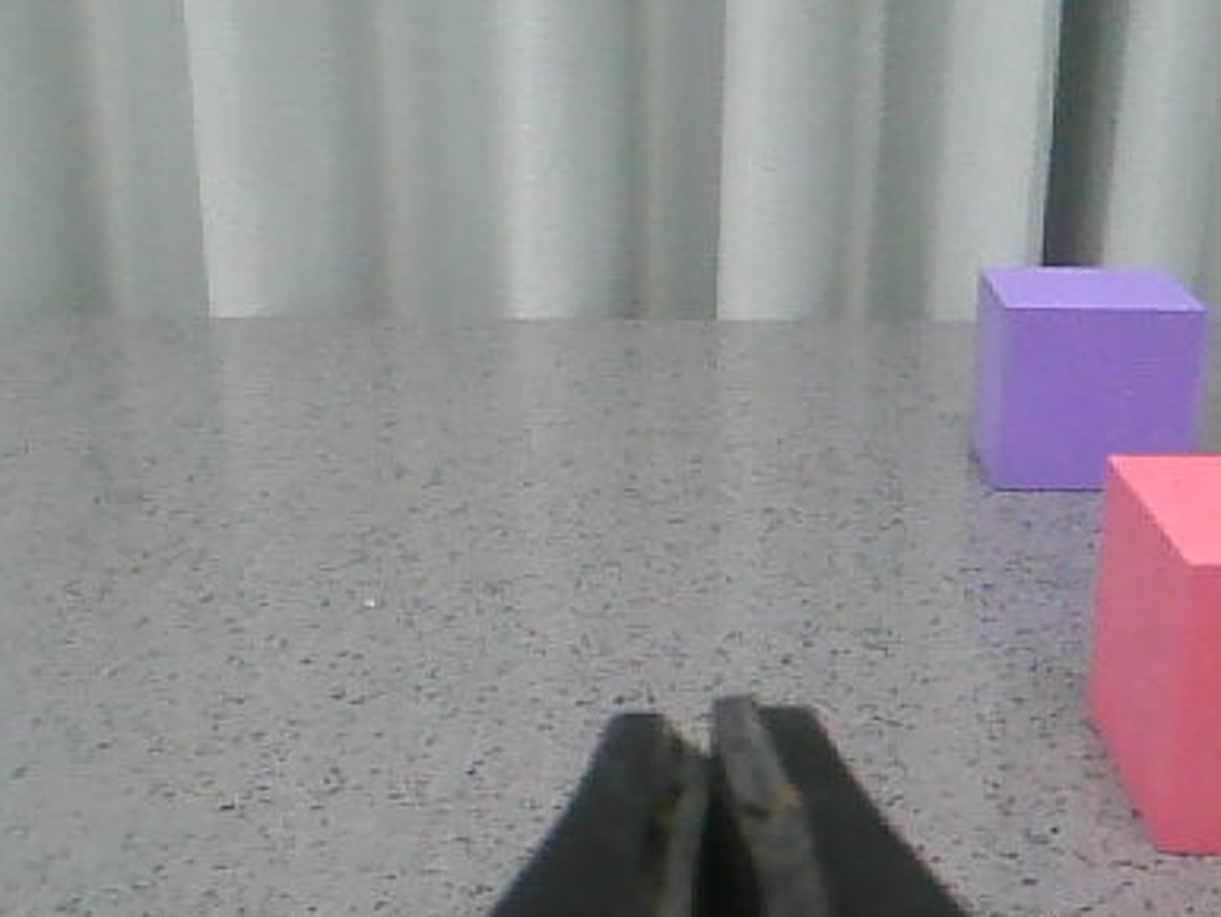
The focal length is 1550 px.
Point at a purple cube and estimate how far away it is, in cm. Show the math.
Position in the image: (1092, 356)
Edges: (1090, 271), (1090, 487)
Apparent size = 487 − 271 = 216 px
Actual size ≈ 7.1 cm
Depth = focal length × actual size / apparent size = 1550 × 7.1 / 216 = 50.9 cm
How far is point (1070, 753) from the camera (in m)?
0.33
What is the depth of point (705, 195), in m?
0.72
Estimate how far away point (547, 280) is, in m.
0.71
